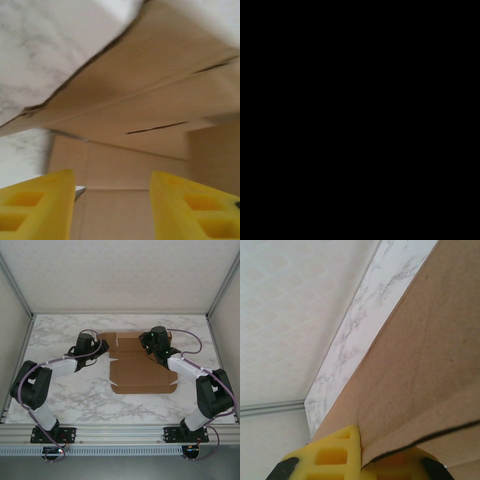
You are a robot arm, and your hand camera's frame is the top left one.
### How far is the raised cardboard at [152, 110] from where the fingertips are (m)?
About 0.05 m straight-line.

